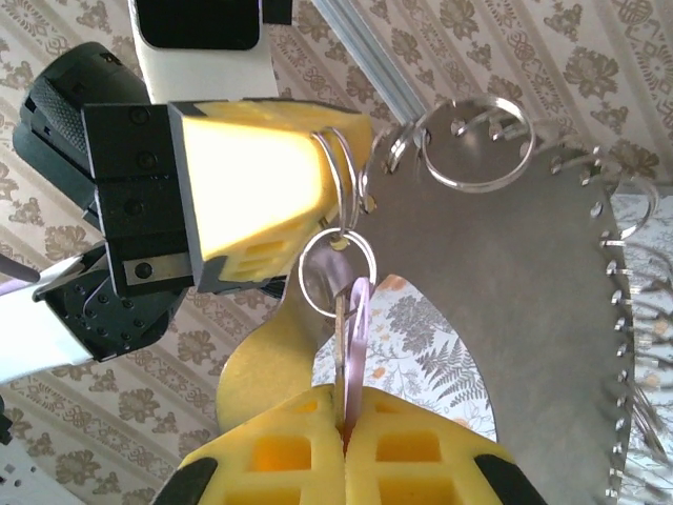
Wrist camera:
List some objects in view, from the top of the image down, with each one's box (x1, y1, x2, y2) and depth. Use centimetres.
silver metal ring: [325, 126, 360, 229]; 8.7 cm
silver metal ring: [358, 127, 395, 207]; 8.8 cm
silver metal ring: [310, 132, 347, 238]; 8.2 cm
silver metal ring: [620, 176, 660, 240]; 52.9 cm

